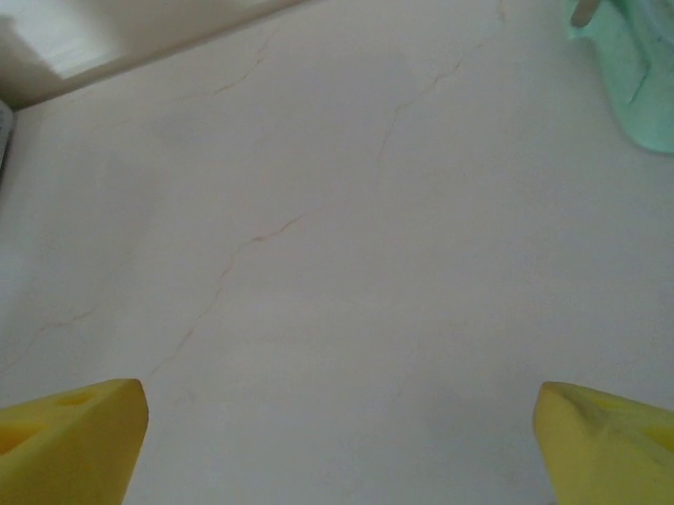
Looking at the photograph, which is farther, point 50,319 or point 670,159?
point 50,319

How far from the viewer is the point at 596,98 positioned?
266mm

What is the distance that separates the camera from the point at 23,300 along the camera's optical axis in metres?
0.436

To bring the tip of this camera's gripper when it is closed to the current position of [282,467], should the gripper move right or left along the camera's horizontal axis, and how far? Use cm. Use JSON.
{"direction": "left", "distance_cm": 3.7}

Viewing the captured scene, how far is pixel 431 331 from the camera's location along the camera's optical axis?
0.266 meters

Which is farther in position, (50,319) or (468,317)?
(50,319)

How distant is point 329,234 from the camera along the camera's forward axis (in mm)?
315

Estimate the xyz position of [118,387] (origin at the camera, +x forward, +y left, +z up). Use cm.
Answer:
(8.4, 4.5, -2.8)

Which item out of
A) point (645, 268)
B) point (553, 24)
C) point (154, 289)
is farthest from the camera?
point (154, 289)

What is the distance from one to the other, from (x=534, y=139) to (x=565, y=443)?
23.9cm

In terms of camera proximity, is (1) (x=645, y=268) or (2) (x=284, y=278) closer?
(1) (x=645, y=268)

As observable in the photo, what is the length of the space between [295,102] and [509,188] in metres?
0.198

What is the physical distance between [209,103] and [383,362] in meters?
0.302

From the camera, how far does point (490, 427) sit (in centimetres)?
23.9

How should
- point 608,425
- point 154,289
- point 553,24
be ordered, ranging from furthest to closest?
point 154,289 → point 553,24 → point 608,425

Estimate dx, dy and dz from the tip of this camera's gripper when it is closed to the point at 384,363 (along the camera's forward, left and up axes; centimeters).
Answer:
(17.8, -3.1, -3.9)

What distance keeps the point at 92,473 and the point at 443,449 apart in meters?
0.215

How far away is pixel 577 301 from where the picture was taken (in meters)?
0.239

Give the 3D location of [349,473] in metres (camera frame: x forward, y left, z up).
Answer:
(0.262, -0.009, -0.141)

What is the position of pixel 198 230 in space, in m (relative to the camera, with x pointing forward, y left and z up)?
(0.366, 0.121, 0.019)

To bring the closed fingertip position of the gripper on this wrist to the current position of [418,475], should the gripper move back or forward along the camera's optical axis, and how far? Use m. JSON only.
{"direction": "forward", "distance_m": 0.152}

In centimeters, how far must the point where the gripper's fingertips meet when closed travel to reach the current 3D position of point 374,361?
18.7

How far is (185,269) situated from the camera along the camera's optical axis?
0.360 meters

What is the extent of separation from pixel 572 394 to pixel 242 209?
12.05 inches

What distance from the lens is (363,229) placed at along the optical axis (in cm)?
30.4

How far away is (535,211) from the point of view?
10.30 inches

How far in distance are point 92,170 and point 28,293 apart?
0.146 meters
